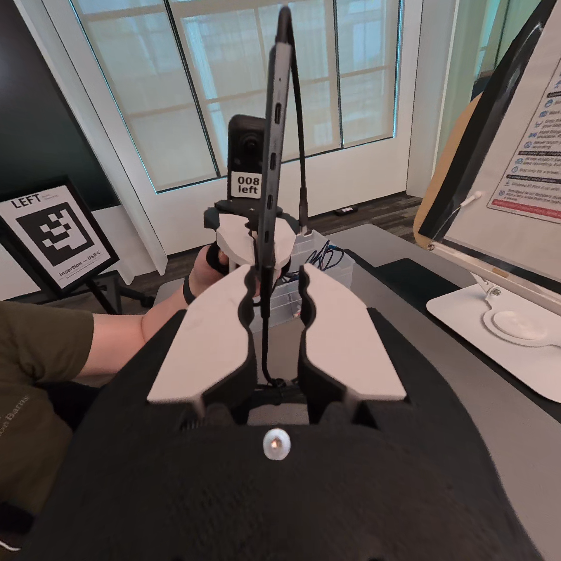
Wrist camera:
1. Point <290, 525> vs point <524, 183>: is the first one farther from the camera?
no
2. How far back from the lens is point <239, 325> (mm)? Number only.
86
3. From the camera, how far is point <331, 168> (mm)? Number only.
2939
